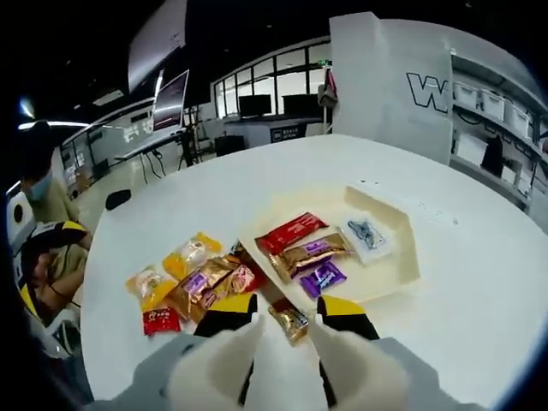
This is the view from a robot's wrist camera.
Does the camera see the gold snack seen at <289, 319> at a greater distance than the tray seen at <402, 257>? No
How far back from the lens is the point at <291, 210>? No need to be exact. About 27 cm
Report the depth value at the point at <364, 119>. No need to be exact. About 212 cm
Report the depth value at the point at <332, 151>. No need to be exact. About 63 cm
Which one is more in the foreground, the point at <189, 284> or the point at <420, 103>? The point at <189, 284>
